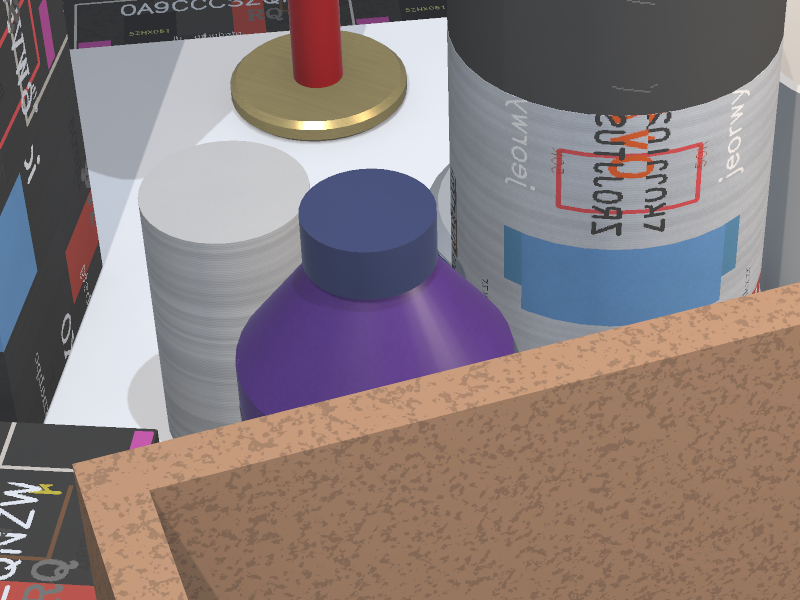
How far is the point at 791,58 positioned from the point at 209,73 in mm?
229

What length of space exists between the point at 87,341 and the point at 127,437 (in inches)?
3.62

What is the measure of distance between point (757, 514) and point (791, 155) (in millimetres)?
124

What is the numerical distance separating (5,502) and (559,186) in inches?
6.51

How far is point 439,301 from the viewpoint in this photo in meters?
0.471

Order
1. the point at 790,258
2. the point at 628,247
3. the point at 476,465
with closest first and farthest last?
the point at 476,465
the point at 628,247
the point at 790,258

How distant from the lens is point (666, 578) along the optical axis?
0.486m

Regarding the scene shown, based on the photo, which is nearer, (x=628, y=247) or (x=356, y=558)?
(x=356, y=558)

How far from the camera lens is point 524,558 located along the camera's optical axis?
1.530 feet

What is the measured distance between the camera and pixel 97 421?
61.1cm

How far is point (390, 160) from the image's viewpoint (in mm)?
704

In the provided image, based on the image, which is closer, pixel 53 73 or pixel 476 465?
pixel 476 465

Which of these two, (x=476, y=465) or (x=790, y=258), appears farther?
(x=790, y=258)

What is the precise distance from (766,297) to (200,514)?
0.129 m

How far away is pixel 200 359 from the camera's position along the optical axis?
570mm

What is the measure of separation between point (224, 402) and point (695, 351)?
6.80 inches

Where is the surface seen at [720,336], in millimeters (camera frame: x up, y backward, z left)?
(-8, -448, -67)

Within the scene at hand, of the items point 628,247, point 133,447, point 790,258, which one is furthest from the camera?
point 790,258

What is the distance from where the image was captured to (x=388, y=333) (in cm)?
46.4

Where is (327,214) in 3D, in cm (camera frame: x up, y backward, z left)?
(1.8, -46.4, 1.6)

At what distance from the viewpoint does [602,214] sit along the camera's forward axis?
1.559ft

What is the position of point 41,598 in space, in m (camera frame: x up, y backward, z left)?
(-0.071, -0.510, 0.085)

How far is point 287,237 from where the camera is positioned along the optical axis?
0.551 m
